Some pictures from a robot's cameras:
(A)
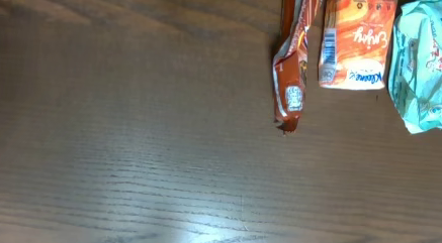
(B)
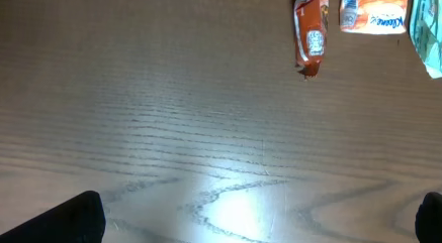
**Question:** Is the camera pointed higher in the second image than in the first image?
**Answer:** No

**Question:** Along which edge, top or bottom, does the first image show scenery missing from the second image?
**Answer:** Top

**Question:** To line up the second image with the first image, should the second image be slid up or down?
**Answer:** Down

